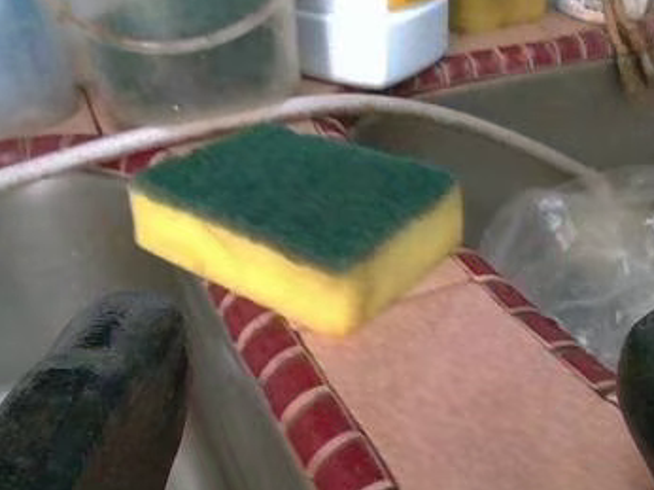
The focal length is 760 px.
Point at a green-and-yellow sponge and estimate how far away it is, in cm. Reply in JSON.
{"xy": [299, 216], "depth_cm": 24.2}
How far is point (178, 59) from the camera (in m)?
0.328
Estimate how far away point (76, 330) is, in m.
0.089
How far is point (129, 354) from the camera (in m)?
0.084
